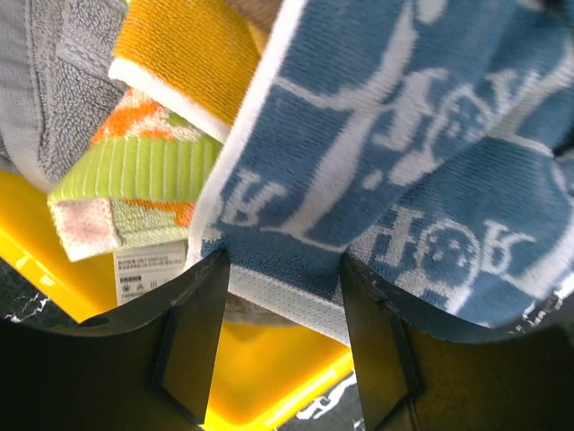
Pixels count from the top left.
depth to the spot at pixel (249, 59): 11 centimetres
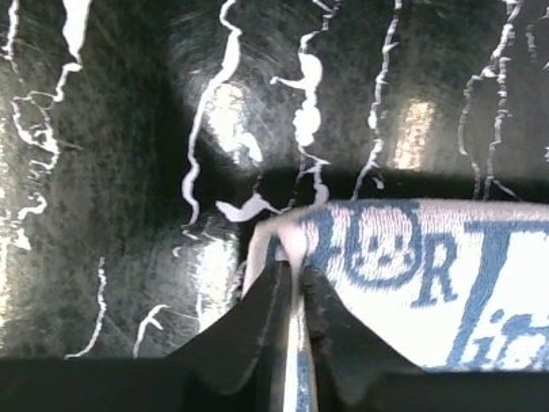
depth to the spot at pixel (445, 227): 16 centimetres
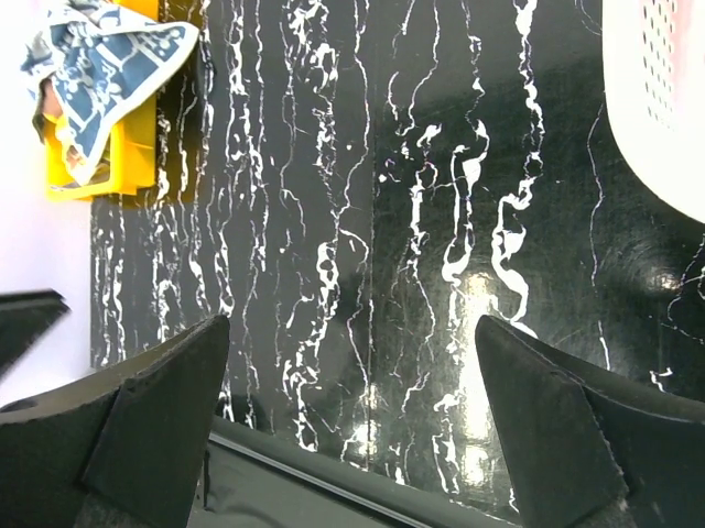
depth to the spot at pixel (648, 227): 25 centimetres
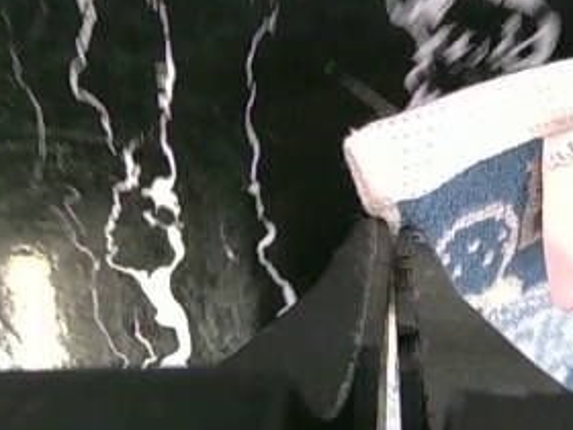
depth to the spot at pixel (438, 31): 26 centimetres
